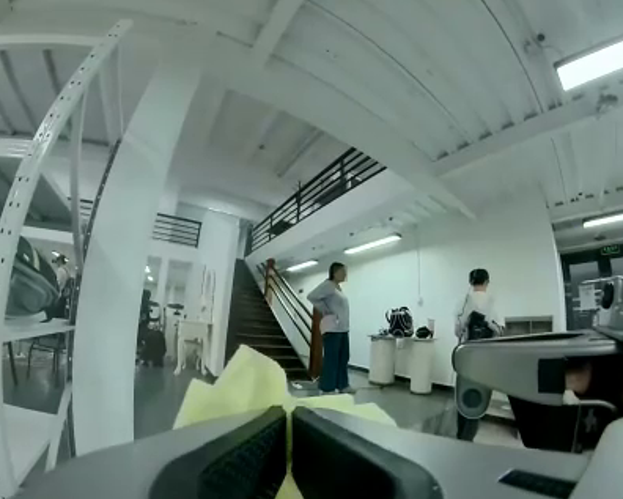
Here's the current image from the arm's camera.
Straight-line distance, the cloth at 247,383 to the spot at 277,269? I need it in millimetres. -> About 5715 millimetres, straight-line.
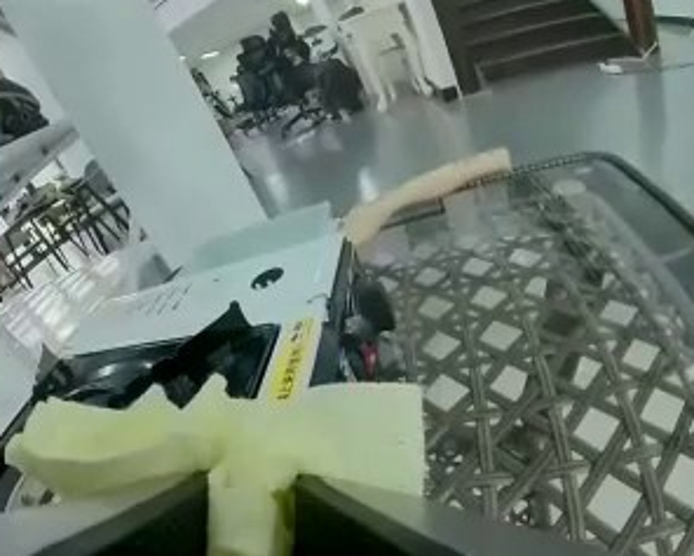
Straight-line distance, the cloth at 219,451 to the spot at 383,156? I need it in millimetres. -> About 2306 millimetres, straight-line.
